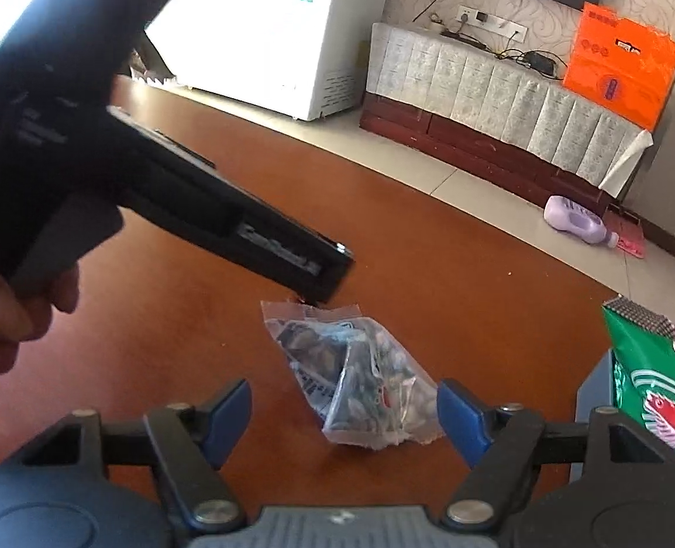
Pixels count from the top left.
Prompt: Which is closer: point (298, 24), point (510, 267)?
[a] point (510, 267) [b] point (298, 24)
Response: [a]

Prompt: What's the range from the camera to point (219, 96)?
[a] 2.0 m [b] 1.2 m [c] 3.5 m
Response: [a]

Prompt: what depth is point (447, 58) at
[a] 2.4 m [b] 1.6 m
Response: [b]

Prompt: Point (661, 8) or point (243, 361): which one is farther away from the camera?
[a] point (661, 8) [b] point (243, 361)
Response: [a]

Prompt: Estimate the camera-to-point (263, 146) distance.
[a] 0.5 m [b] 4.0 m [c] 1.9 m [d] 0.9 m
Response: [a]

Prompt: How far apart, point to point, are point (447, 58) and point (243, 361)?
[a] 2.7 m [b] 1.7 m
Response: [b]

